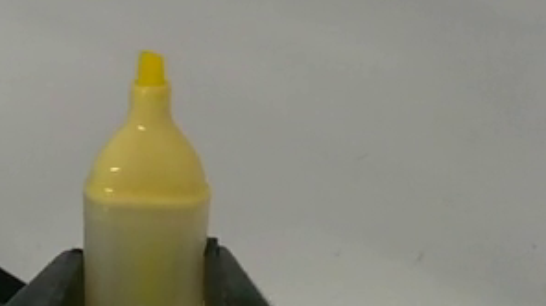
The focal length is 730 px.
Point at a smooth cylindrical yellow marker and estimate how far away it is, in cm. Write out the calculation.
Location: (144, 185)
Endpoints: (85, 241), (201, 249)
Size in the image = sqrt((201 - 85)^2 + (249 - 241)^2) = 116 px
Actual size: about 2.2 cm
Distance = focal length * actual size / size in the image = 730 * 2.2 / 116 = 13.8 cm
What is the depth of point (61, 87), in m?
0.477
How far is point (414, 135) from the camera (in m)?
0.328
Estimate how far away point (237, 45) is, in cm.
40.3
